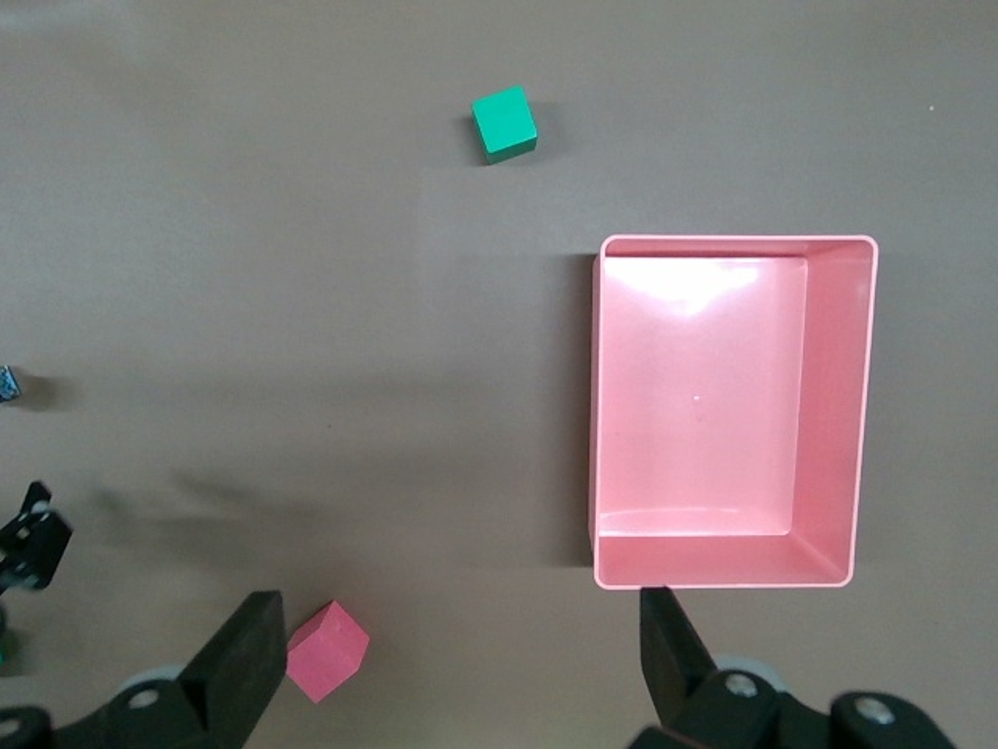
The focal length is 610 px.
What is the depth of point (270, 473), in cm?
64.3
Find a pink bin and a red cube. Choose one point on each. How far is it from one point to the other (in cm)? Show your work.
Pink bin: at (835, 415), depth ≈ 56.9 cm
Red cube: at (328, 649), depth ≈ 58.2 cm
Difference in the image plane ≈ 53.6 cm
Depth difference = 58.2 - 56.9 = 1.3 cm
Total distance = sqrt(difference in the image plane^2 + depth difference^2) = sqrt(53.6^2 + 1.3^2) = 53.6 cm
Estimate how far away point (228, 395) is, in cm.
63.2
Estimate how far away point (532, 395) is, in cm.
63.2
